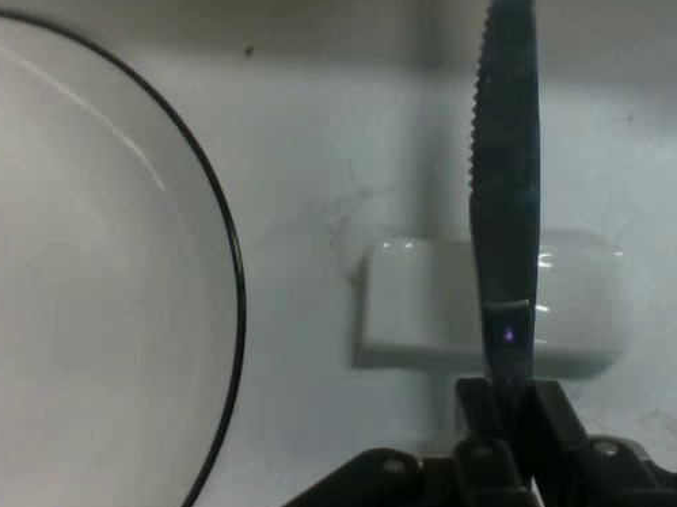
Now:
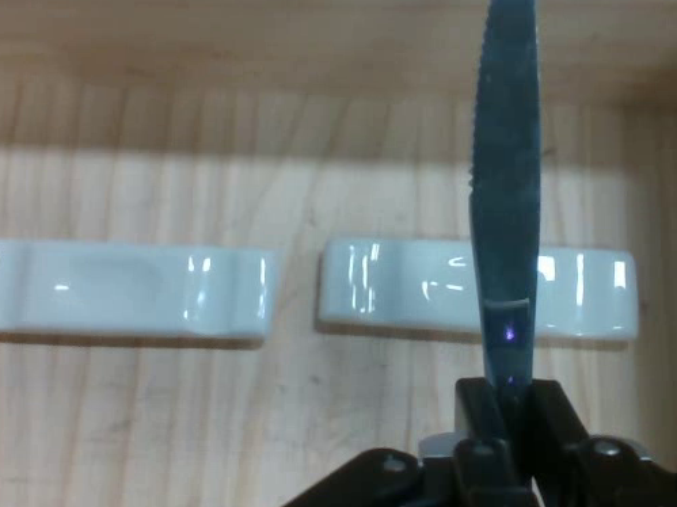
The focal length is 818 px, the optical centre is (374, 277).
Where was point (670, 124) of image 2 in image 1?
out of view
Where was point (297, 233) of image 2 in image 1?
out of view
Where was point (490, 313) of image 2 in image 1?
moved
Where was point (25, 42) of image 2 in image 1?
out of view
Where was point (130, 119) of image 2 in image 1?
out of view
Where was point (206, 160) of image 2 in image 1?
out of view
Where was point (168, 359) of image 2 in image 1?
out of view
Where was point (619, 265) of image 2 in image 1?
out of view
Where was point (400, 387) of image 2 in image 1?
out of view
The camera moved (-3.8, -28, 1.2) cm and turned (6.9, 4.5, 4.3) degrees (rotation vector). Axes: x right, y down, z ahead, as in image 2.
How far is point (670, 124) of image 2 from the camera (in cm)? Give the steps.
Match in image 1: out of view, so can't triangulate
Depth ~ 31.7 cm
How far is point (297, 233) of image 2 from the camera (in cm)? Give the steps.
Match in image 1: out of view, so can't triangulate
Depth ~ 30.1 cm
